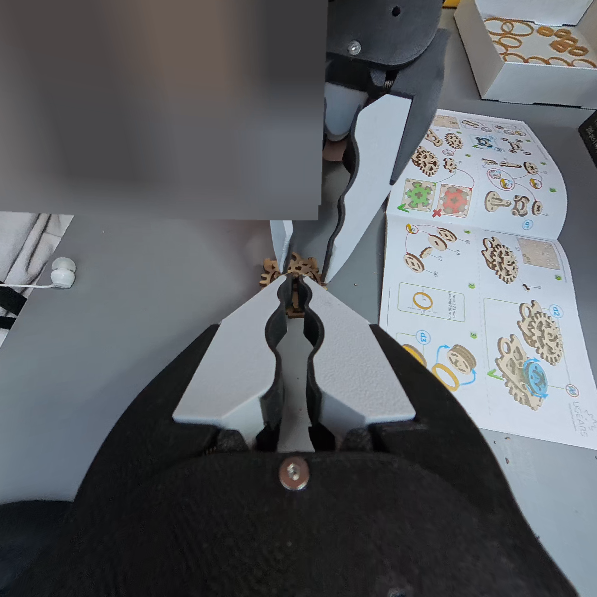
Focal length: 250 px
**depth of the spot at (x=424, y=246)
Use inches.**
Roughly 7.7 in

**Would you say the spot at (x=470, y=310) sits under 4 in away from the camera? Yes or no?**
No

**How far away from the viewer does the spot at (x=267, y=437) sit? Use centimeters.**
Roughly 14.7 cm

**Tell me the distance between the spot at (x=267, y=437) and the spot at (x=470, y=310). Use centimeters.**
Roughly 16.4 cm

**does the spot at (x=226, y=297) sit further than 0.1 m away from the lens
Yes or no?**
Yes

